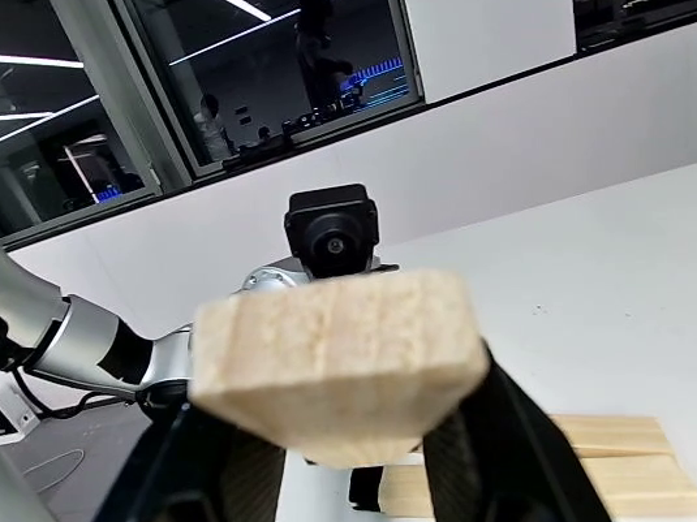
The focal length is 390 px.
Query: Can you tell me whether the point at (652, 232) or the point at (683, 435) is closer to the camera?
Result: The point at (683, 435).
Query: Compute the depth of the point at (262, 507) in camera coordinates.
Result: 3.0 inches.
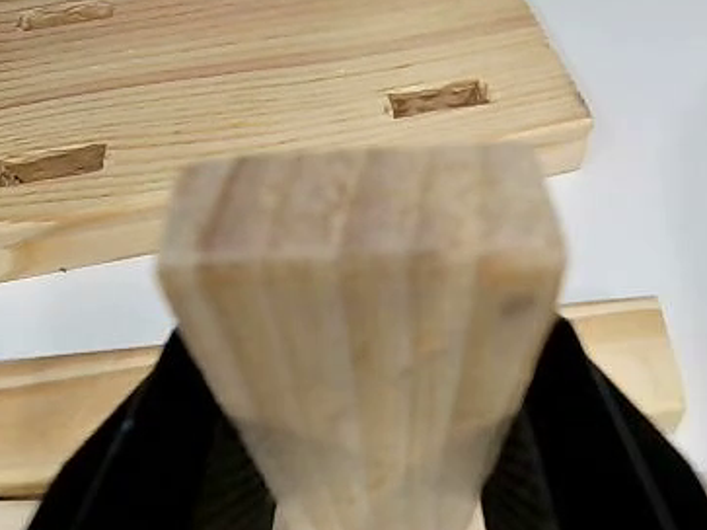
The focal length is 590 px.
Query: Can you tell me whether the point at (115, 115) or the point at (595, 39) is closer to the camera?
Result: The point at (115, 115).
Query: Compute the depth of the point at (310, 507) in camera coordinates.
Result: 3.1 inches.
